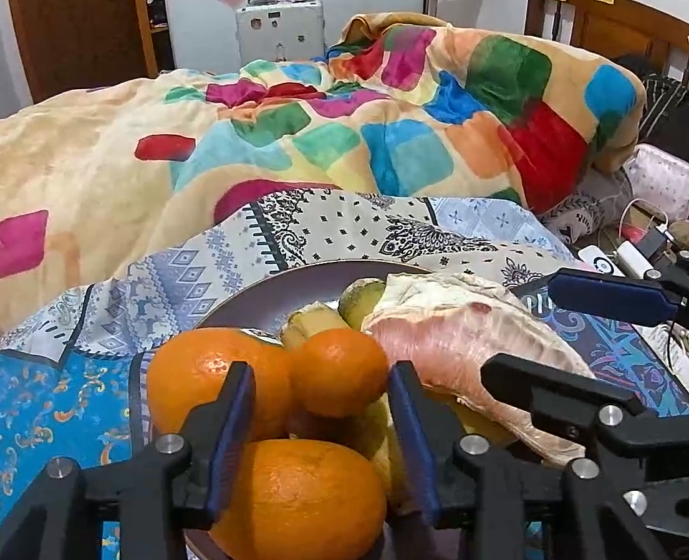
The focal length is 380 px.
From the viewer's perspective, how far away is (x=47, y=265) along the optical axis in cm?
33.0

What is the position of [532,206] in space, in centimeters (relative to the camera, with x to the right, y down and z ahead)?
(26.7, -10.2, 49.2)

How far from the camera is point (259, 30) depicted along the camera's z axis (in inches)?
50.44

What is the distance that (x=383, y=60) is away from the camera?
782 mm

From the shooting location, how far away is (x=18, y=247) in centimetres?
33.1

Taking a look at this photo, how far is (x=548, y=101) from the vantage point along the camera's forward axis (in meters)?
0.477

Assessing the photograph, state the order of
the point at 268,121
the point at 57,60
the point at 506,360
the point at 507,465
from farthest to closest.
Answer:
the point at 57,60 → the point at 268,121 → the point at 506,360 → the point at 507,465

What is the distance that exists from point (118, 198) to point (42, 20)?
2.349 meters

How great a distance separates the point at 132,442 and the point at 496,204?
1.514 feet

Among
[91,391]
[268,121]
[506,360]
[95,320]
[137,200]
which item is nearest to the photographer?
[506,360]

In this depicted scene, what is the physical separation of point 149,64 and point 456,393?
6.389ft

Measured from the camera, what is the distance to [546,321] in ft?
0.736

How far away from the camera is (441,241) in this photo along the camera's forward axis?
12.05 inches

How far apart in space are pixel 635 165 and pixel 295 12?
4.353 ft

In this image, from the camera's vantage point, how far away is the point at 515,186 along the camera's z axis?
0.474 m

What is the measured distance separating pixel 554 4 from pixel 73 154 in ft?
5.406

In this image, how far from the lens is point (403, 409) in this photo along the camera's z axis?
0.100 metres

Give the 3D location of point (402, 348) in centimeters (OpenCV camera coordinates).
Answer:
(2.3, 2.7, 14.9)

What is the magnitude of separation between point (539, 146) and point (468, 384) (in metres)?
0.490

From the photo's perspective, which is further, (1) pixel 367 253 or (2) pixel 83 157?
(2) pixel 83 157

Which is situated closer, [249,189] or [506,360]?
[506,360]

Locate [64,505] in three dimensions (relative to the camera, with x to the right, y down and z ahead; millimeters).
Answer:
(-54, 45, 50)

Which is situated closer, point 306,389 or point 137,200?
point 306,389
